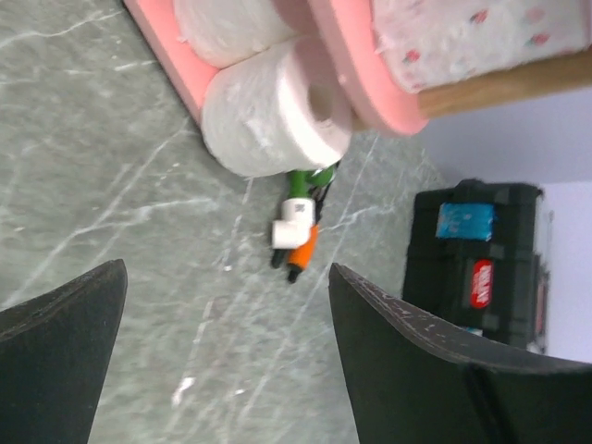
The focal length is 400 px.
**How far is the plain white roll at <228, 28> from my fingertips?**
around 26.8 cm

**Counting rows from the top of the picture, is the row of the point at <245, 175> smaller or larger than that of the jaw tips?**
smaller

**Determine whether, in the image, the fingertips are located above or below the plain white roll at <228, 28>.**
below

